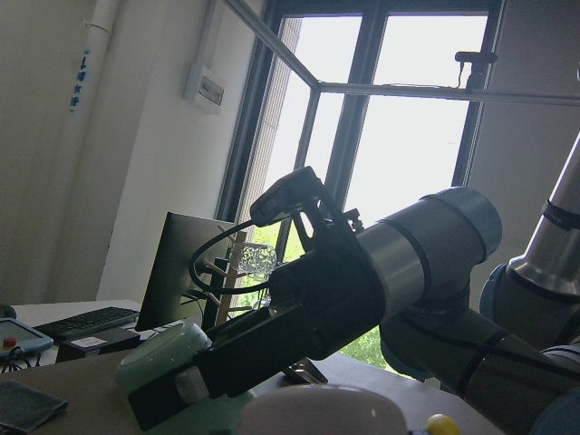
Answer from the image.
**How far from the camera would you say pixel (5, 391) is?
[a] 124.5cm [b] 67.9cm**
b

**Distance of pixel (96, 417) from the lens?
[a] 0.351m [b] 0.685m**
b

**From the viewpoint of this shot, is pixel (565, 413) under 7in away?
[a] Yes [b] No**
b

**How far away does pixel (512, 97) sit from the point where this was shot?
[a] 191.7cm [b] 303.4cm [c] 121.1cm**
c

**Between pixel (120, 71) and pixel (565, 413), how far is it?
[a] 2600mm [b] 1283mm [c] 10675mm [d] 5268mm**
a

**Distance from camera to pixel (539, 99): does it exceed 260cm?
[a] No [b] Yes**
a

